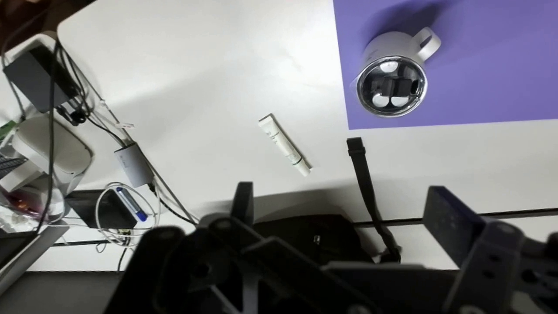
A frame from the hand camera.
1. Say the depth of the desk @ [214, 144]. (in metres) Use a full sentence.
The camera sees the desk @ [214, 144] at a depth of 0.681 metres.
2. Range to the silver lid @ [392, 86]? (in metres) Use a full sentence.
In camera coordinates, the silver lid @ [392, 86] has a depth of 0.404 metres.
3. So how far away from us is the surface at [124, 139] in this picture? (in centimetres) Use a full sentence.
In this image, the depth of the surface at [124, 139] is roughly 74.7 centimetres.
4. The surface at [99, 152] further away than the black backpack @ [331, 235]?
Yes
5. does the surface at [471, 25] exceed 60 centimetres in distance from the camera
No
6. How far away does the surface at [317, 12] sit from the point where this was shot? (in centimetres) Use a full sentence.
In camera coordinates, the surface at [317, 12] has a depth of 46.6 centimetres.
